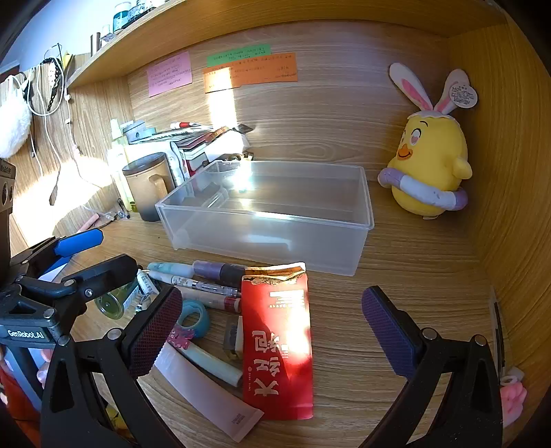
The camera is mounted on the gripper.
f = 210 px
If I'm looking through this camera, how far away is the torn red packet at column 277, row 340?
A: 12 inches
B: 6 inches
B
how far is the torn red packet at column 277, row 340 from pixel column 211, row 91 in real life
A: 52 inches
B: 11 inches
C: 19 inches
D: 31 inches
C
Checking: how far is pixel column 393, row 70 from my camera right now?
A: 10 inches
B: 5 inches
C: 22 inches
A
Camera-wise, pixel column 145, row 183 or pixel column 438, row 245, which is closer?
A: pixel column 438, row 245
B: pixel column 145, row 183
A
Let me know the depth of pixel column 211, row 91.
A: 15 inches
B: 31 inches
A
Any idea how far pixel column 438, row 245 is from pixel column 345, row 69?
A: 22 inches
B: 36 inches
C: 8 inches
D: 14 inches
D
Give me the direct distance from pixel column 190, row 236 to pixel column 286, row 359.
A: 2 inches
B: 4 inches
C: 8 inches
C
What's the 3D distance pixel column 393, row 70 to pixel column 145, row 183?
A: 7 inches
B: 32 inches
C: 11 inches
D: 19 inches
D
